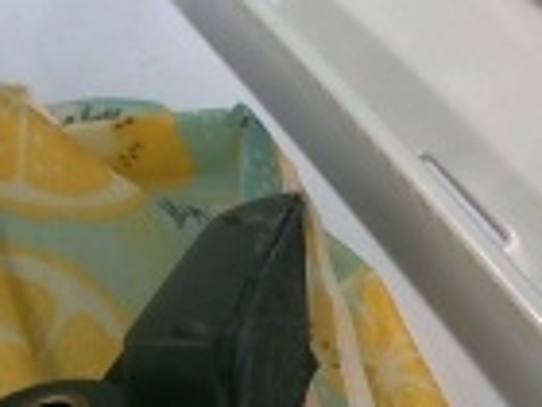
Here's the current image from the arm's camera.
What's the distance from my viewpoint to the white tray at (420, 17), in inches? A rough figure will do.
About 10 in.
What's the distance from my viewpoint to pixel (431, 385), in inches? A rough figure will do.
About 7 in.
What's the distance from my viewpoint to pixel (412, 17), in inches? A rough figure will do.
About 10 in.
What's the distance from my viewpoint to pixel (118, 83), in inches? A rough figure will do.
About 11 in.
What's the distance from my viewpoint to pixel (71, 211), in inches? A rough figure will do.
About 5 in.
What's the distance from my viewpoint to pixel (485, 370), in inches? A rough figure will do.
About 7 in.
